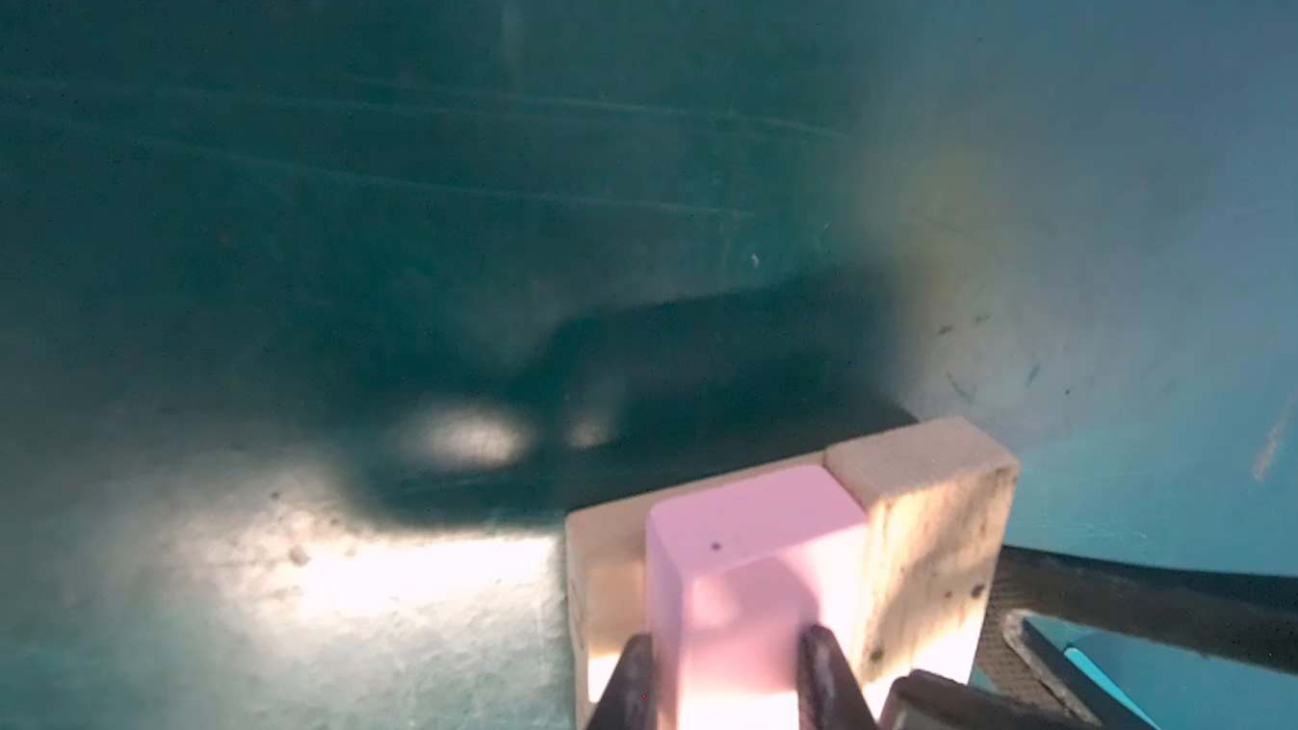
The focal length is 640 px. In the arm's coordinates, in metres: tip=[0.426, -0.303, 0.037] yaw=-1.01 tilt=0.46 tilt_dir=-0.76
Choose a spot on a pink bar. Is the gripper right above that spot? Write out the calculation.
Pink bar: pixel (755, 549)
Where the gripper would land: (723, 654)
Gap right in the image ≈ 0.003 m
Gap up in the image ≈ 0.019 m
Image right, in the arm's axes = (cos(yaw), sin(yaw)) = (cos(-1.01), sin(-1.01)) = (0.532, -0.847)
Image up, in the arm's axes = (-sin(yaw), cos(yaw)) = (0.847, 0.532)
Move = gap right × image right + gap up × image up = 0.003 × (0.532, -0.847) + 0.019 × (0.847, 0.532) = (0.018, 0.008) m
Goal = tip + move = (0.426, -0.303) + (0.018, 0.008) = (0.444, -0.295) m
Distance to move = √(0.018² + 0.008²) = 0.01970 m
Lined up (within 0.02 m)? 0.01970 < 0.02, so yes
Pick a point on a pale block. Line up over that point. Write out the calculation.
Pale block: pixel (928, 477)
Where the gripper would land: (723, 654)
Gap right in the image ≈ 0.033 m
Gap up in the image ≈ 0.019 m
Image right, in the arm's axes = (cos(yaw), sin(yaw)) = (cos(-1.01), sin(-1.01)) = (0.532, -0.847)
Image up, in the arm's axes = (-sin(yaw), cos(yaw)) = (0.847, 0.532)
Move = gap right × image right + gap up × image up = 0.033 × (0.532, -0.847) + 0.019 × (0.847, 0.532) = (0.034, -0.018) m
Goal = tip + move = (0.426, -0.303) + (0.034, -0.018) = (0.460, -0.321) m
Distance to move = √(0.034² + (-0.018)²) = 0.038 m
Lined up before the move (within 0.02 m)? 0.038 ≥ 0.02, so no
